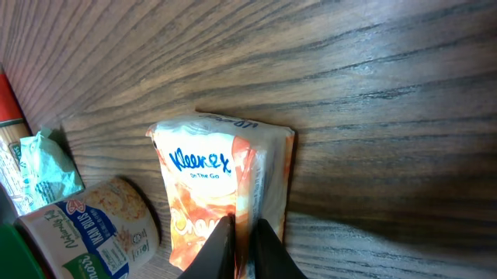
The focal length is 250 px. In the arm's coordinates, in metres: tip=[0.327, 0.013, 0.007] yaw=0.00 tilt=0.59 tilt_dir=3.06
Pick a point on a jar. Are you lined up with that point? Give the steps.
Jar: at (86, 225)
Going straight down, the gripper lands at: (245, 230)
Gap right in the image: about -0.097 m
Gap up in the image: about -0.032 m
Image right, in the arm's axes = (cos(yaw), sin(yaw)) = (cos(0.00), sin(0.00)) = (1.000, 0.000)
Image up, in the arm's axes = (-sin(yaw), cos(yaw)) = (0.000, 1.000)
Move = gap right * image right + gap up * image up = -0.097 * (1.000, 0.000) + (-0.032) * (0.000, 1.000) = (-0.097, -0.032) m
Goal = tip + move = (0.327, 0.013) + (-0.097, -0.032) = (0.230, -0.019) m
Distance to move = sqrt((-0.097)^2 + (-0.032)^2) = 0.102 m
Lined up (within 0.02 m)? 0.102 >= 0.02, so no
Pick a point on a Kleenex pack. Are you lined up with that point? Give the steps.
Kleenex pack: at (217, 178)
Going straight down, the gripper lands at: (245, 230)
Gap right in the image: about -0.011 m
Gap up in the image: about 0.019 m
Image right, in the arm's axes = (cos(yaw), sin(yaw)) = (cos(0.00), sin(0.00)) = (1.000, 0.000)
Image up, in the arm's axes = (-sin(yaw), cos(yaw)) = (0.000, 1.000)
Move = gap right * image right + gap up * image up = -0.011 * (1.000, 0.000) + 0.019 * (0.000, 1.000) = (-0.011, 0.019) m
Goal = tip + move = (0.327, 0.013) + (-0.011, 0.019) = (0.316, 0.032) m
Distance to move = sqrt((-0.011)^2 + 0.019^2) = 0.022 m
Lined up (within 0.02 m)? 0.022 >= 0.02, so no
